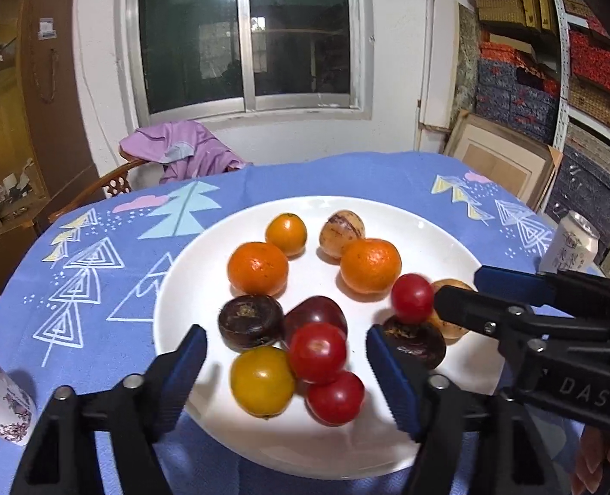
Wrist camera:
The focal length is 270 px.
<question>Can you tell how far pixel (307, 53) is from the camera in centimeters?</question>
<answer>104.8</answer>
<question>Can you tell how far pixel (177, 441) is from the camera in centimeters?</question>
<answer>11.3</answer>
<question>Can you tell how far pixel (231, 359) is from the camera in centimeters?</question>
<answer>15.6</answer>
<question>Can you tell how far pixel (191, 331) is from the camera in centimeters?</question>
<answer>10.0</answer>
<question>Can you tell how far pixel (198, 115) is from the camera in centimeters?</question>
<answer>111.0</answer>
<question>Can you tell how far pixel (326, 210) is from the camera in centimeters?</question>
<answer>27.6</answer>
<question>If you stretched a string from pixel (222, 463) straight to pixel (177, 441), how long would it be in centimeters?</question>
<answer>3.1</answer>
